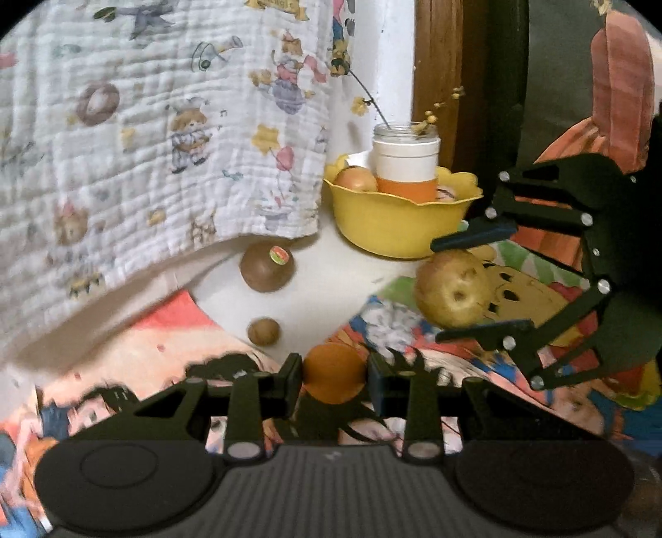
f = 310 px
**Which one is closer up, the yellow bowl or the small round orange fruit @ (333, 379)?**
the small round orange fruit

**Quick one: depth of the small brown fruit @ (264, 331)? A rough figure will do.**
10 inches

**Can you estimate how far the printed cloth @ (157, 137) is from the white worktop @ (319, 286)? A rough figure will do.**
9 inches

**Which is closest to the camera between the printed cloth and the kiwi?**
the printed cloth

